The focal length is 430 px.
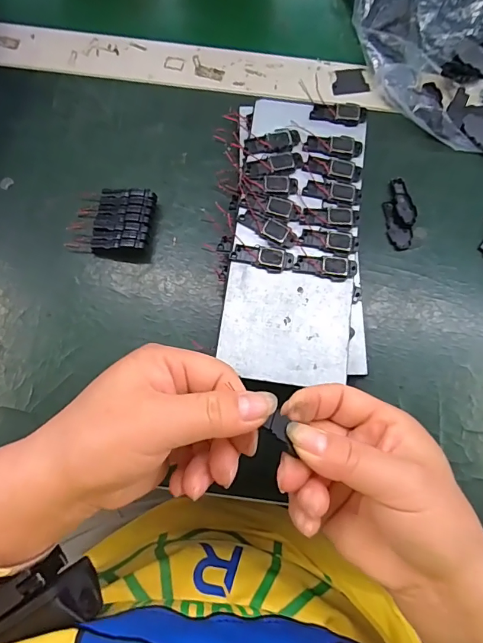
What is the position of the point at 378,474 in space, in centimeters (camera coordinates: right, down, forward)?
(6.2, 6.9, 19.4)

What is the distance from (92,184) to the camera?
314 millimetres

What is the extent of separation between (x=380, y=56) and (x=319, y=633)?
1.312 feet

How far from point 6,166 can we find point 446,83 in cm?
34.2

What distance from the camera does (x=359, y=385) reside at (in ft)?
0.940

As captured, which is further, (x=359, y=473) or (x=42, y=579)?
(x=42, y=579)

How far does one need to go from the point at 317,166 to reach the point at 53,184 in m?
0.191

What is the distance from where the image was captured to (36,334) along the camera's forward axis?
28.4cm

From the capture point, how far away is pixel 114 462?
18.4 cm

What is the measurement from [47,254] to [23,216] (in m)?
0.038

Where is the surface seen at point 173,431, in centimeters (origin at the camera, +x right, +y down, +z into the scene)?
(-2.9, 4.8, 18.5)

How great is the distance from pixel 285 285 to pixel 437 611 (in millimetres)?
188

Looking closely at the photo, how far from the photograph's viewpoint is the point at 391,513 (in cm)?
19.4

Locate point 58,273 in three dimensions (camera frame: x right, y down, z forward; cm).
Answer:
(-12.5, -3.3, 29.4)

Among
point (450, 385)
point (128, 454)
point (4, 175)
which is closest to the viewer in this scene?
point (128, 454)

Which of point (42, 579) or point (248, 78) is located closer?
point (42, 579)

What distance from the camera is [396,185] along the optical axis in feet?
1.042

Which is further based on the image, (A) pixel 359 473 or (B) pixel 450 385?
(B) pixel 450 385

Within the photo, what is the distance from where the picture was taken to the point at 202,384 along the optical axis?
0.708ft

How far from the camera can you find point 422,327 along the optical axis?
29.5 cm

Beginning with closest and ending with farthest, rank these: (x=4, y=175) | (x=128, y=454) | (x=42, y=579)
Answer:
(x=128, y=454) → (x=42, y=579) → (x=4, y=175)

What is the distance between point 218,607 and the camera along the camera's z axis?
0.248m

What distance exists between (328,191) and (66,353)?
20.3 cm
